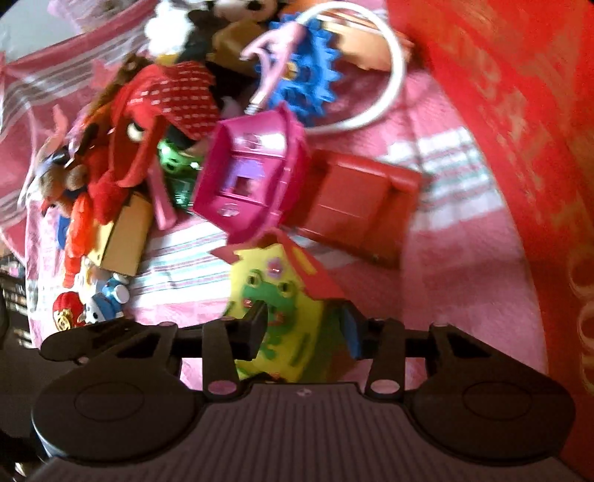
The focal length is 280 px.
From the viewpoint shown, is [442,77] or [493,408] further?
[442,77]

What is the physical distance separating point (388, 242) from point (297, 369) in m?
0.11

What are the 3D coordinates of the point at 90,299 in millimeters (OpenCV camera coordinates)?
(-266, 69, 262)

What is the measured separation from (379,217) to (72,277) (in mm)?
367

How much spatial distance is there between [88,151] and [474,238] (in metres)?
0.44

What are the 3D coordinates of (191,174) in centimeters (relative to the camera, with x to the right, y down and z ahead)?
(-12.9, -7.8, 28.9)

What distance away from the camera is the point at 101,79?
11.46 inches

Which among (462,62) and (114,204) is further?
(114,204)

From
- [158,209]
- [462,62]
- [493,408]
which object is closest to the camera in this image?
[493,408]

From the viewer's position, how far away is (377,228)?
0.20 meters

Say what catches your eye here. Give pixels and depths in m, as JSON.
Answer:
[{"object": "frog house", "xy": [282, 297], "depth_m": 0.165}]

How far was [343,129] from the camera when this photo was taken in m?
0.25

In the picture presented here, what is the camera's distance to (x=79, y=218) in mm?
259

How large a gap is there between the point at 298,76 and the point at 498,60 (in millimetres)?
180

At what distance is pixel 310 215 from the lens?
0.736ft

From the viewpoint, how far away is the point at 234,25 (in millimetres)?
263

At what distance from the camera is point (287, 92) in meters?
0.25

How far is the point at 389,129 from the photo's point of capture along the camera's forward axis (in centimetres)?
23.4
